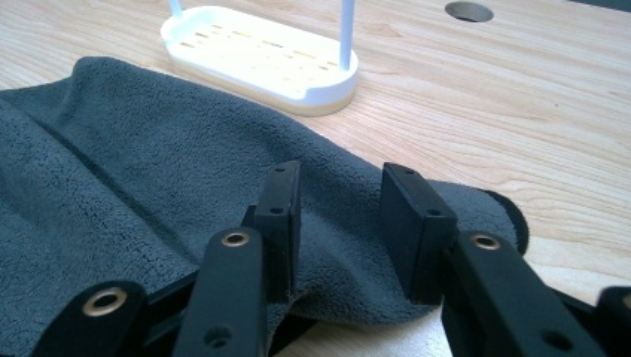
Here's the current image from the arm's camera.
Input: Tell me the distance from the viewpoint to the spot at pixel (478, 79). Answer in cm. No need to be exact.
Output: 26
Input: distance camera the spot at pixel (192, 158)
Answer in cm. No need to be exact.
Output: 18
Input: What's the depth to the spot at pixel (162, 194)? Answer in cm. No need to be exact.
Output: 18
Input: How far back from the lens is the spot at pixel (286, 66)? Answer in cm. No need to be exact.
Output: 25
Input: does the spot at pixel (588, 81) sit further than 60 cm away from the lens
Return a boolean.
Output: False
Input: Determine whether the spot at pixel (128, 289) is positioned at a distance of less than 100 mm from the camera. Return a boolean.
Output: True
